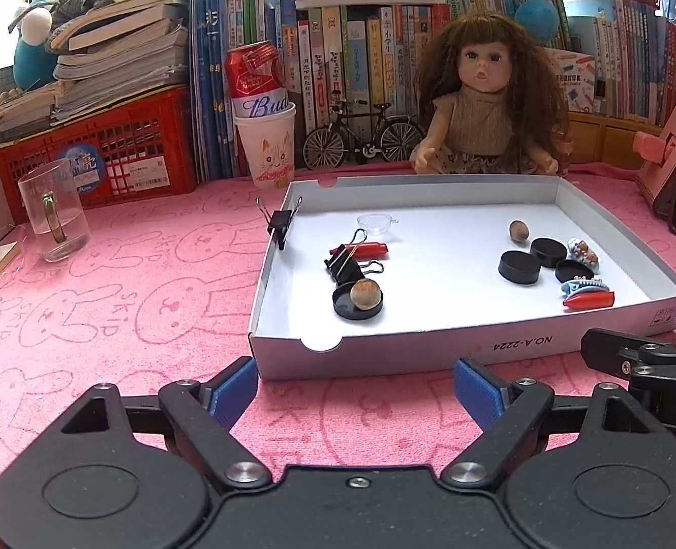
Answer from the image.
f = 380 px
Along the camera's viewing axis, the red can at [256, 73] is 0.374 m out.
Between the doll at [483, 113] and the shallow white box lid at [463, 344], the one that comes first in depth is the shallow white box lid.
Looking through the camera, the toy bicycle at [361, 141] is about 0.508 m away.
